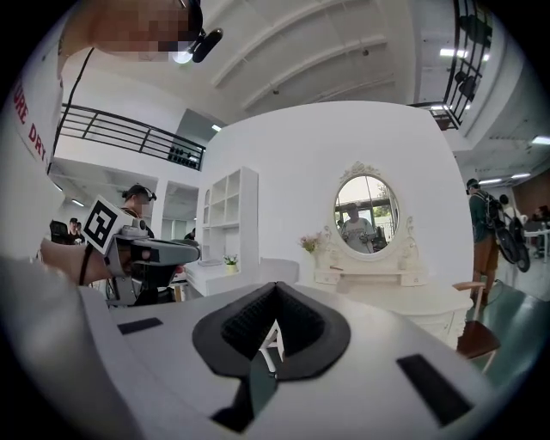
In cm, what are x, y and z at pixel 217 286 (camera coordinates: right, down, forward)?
(-51.8, 60.0, 102.2)

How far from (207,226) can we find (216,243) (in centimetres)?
28.5

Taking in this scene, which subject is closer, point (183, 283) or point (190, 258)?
point (190, 258)

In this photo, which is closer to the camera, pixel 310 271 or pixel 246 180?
pixel 310 271

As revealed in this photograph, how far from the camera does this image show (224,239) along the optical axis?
1824mm

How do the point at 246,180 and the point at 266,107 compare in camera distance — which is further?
the point at 266,107

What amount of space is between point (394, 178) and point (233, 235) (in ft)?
5.946

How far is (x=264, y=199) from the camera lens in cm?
146.2

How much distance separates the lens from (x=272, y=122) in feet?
5.159

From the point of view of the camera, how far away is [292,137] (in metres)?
1.314

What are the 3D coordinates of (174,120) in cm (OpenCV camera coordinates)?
(-308.0, -297.4, 273.2)

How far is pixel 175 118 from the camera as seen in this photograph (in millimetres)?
2761

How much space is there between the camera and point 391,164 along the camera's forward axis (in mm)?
712

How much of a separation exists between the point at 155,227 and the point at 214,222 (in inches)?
68.04

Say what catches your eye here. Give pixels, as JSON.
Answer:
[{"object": "oval mirror", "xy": [365, 215]}]

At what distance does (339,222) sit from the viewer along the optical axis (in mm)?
940

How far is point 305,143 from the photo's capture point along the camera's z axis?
1.197 meters

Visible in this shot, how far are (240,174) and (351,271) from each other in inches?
55.23
